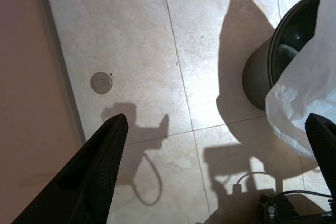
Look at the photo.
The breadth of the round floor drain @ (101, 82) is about 0.061 m.
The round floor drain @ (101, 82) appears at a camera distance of 0.646 m.
